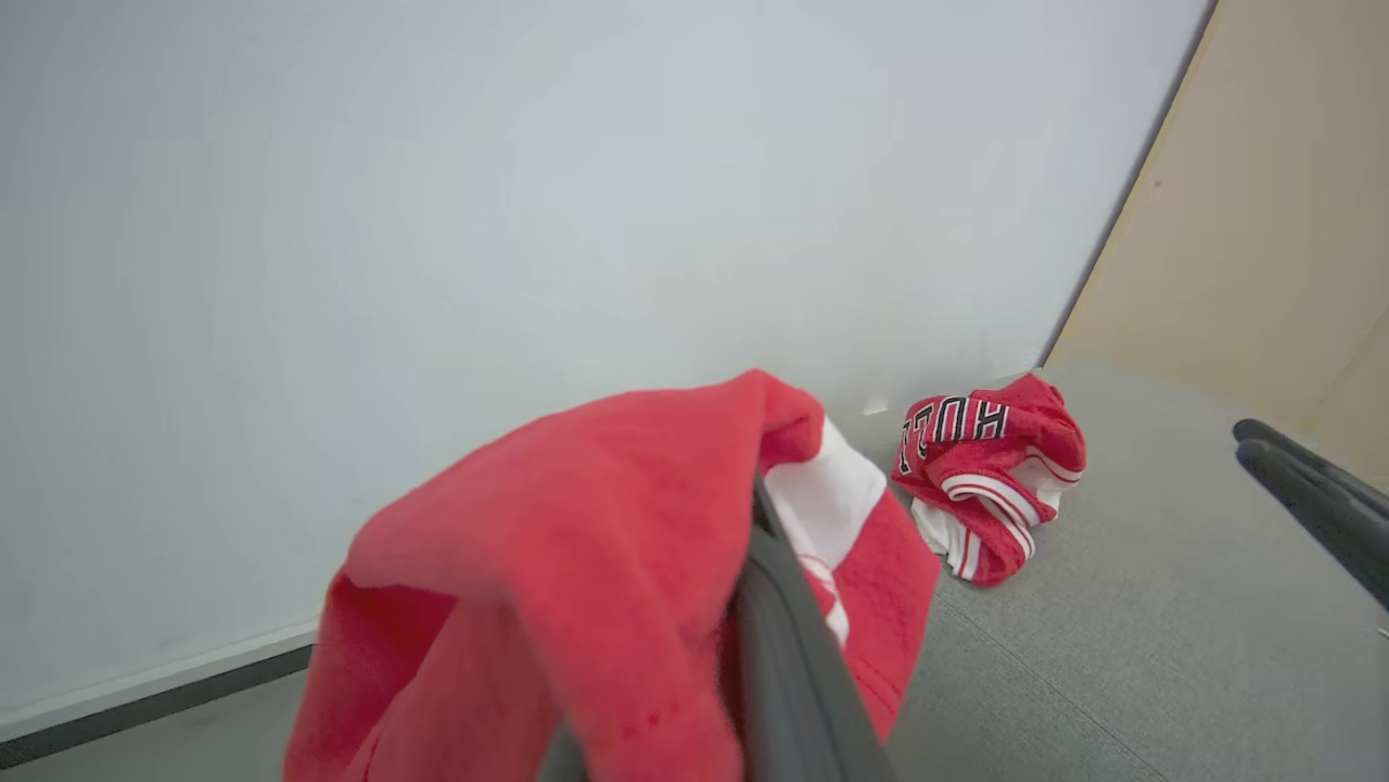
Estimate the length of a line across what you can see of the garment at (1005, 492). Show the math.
Real span ≈ 14.6 cm
Opposite edges: (956, 397), (1036, 550)
Span in pixels = √((1036 - 956)² + (550 - 397)²) = 173 px
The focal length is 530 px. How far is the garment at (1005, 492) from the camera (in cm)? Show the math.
Distance = focal length × real span / span in pixels = 530 × 14.6 / 173 = 44.7 cm
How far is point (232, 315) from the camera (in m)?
0.422
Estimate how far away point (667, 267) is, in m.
0.654
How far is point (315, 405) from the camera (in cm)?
49.2
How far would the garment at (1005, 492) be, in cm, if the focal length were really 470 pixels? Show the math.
Distance = focal length × real span / span in pixels = 470 × 14.6 / 173 = 39.7 cm
